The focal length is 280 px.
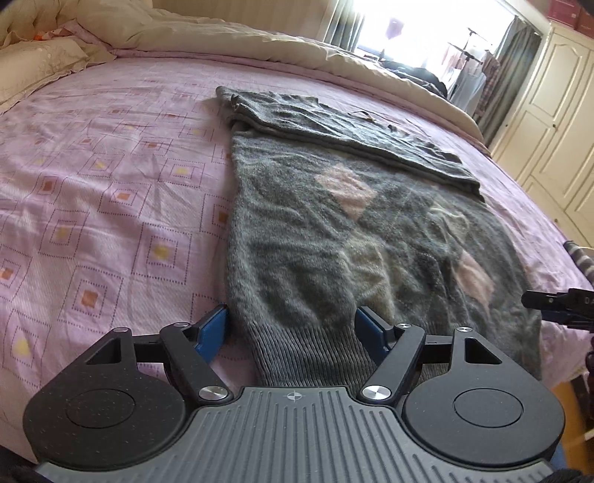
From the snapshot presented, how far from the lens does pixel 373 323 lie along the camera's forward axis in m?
0.117

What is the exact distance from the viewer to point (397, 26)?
1604mm

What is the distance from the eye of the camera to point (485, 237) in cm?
28.0

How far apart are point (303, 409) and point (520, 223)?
0.554 meters

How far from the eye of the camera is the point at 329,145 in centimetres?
30.7

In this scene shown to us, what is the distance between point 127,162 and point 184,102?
6.76 inches

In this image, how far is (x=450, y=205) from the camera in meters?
0.309

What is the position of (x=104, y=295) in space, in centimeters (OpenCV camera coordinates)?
(-10.5, 2.7, 12.6)

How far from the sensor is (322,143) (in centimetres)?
30.5

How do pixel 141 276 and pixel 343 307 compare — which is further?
pixel 343 307

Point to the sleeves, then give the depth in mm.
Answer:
(334, 123), 360 mm

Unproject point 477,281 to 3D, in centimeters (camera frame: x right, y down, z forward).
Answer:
(18.0, 3.3, 22.6)

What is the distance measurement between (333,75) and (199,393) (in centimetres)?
89.2

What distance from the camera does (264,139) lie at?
0.281m

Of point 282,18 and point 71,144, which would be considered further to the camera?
point 282,18

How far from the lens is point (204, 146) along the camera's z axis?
0.245 meters

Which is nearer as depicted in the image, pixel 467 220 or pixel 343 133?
pixel 467 220

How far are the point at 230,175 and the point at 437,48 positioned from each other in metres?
2.856
